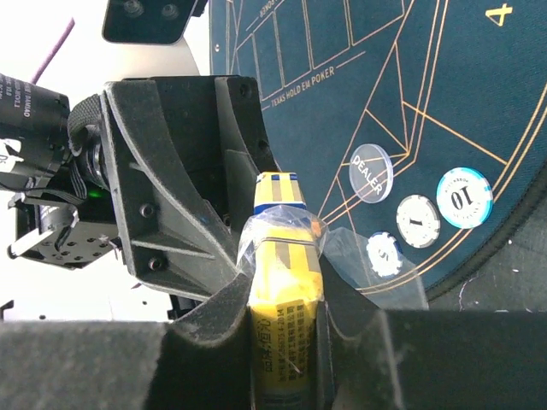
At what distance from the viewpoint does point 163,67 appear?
0.653 feet

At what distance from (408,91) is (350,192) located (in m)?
0.108

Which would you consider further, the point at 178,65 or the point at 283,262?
the point at 178,65

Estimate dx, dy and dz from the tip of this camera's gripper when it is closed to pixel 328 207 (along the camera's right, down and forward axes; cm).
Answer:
(5.1, -1.8, 23.2)

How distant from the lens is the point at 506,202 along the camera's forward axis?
211 millimetres

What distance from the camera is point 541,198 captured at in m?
0.196

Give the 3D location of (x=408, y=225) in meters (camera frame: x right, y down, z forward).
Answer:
(0.105, 0.016, 0.282)

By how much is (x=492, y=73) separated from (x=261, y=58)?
31.7cm

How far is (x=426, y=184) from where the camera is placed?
262mm

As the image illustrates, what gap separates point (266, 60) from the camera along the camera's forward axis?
1.505 feet

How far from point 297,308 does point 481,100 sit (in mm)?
200

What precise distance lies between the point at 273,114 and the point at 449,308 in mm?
301

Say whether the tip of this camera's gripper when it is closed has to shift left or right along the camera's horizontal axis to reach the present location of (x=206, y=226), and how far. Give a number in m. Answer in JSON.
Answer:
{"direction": "left", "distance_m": 0.035}

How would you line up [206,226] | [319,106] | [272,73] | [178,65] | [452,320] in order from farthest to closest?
[272,73]
[319,106]
[178,65]
[206,226]
[452,320]

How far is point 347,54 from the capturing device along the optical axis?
1.056ft

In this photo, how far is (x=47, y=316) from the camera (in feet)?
1.536

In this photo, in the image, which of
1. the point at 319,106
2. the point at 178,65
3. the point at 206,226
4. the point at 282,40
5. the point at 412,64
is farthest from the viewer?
the point at 282,40

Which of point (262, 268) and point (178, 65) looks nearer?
point (262, 268)

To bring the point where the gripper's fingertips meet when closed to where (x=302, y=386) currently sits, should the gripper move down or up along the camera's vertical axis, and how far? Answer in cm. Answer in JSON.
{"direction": "down", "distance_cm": 2.4}

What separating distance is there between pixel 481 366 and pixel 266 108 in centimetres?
46.8

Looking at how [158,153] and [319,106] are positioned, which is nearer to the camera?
[158,153]

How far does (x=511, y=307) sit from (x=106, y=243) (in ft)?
0.956

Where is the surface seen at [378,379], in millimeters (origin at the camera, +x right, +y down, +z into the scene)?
(11, 18, 37)

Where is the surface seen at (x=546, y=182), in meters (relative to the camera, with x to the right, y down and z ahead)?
(0.148, -0.012, 0.191)

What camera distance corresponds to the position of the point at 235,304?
8.8 centimetres

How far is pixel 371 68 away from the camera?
0.978ft

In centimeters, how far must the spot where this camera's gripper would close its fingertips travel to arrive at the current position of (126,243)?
9.1
